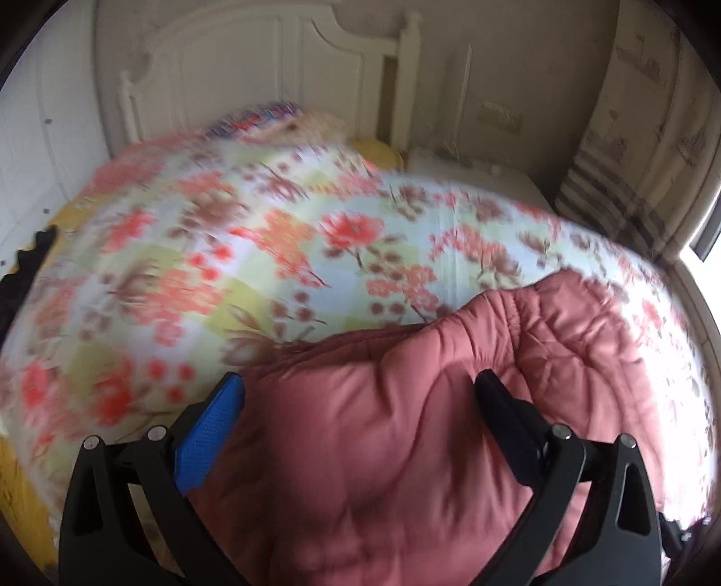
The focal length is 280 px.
**Question:** Between the white headboard @ x=270, y=76 and the floral bedspread @ x=270, y=252, which is further from where the shot was taken?
**Answer:** the white headboard

**Question:** Between the patterned pillow @ x=257, y=120 and the spot at pixel x=199, y=89, which is further from where the shot was taken?
**Answer:** the spot at pixel x=199, y=89

**Question:** Between the spot at pixel x=381, y=131 and the spot at pixel x=130, y=213, which is further from where the shot was taken?
**Answer:** the spot at pixel x=381, y=131

**Question:** Between the spot at pixel x=507, y=112 and the spot at pixel x=326, y=331, which is further from where the shot was taken?
**Answer:** the spot at pixel x=507, y=112

